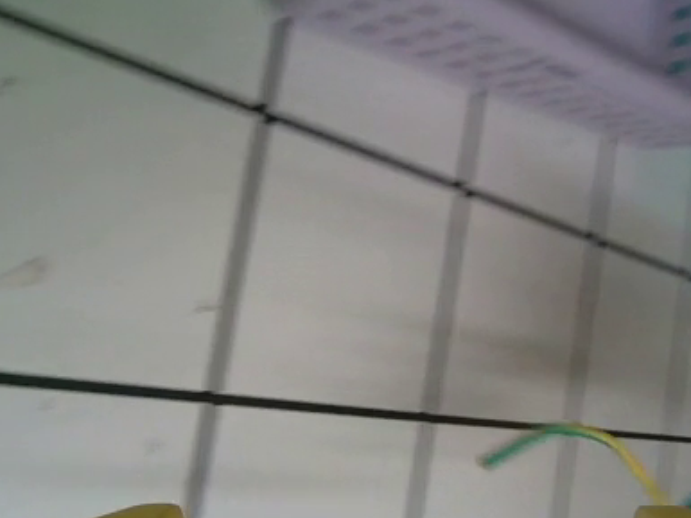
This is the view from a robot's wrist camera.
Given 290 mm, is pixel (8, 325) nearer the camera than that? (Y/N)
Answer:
Y
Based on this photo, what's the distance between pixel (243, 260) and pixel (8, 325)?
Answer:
roughly 75 mm
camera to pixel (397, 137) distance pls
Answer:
roughly 288 mm
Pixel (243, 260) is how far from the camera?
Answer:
roughly 248 mm
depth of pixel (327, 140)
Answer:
roughly 268 mm
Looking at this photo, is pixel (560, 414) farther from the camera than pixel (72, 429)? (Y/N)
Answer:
Y
